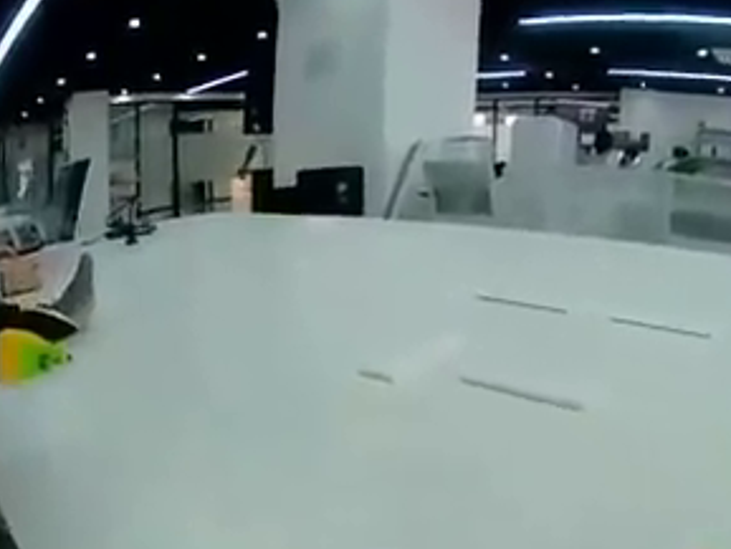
<question>If you stretched a string from the surface at (216, 137) straight to the surface at (231, 104), how long would it be?</question>
<answer>50.5cm</answer>
<question>If you stretched a string from the surface at (433, 532) straight to the surface at (522, 254), how long would it be?</question>
<answer>81.9cm</answer>
<question>If you stretched a string from the surface at (228, 537) straight to the surface at (153, 178), how long would it be?</question>
<answer>814.8cm</answer>
<question>How far is the surface at (216, 137) from me, looking through this camera?</question>
<answer>743.6cm</answer>
<question>Has the surface at (153, 178) got more than 1000cm of space between it and the camera?</question>
<answer>no</answer>
<question>How far from the camera would you say the surface at (522, 254) is?</question>
<answer>100.3cm</answer>
